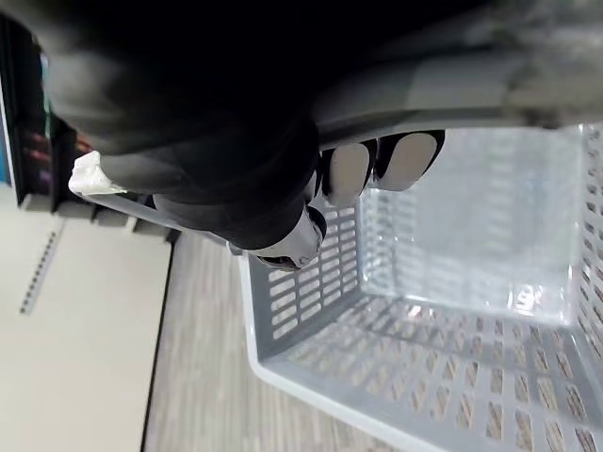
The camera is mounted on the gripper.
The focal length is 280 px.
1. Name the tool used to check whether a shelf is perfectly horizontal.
A spirit level
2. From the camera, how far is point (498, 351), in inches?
9.6
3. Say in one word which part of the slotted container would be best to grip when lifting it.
Rim
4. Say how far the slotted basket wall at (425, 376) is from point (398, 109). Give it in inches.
8.9
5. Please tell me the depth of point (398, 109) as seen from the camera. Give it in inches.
2.8
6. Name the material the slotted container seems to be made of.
Plastic
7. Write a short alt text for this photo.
Robot gripper above an empty basket
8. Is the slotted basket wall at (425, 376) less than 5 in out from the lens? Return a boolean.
False
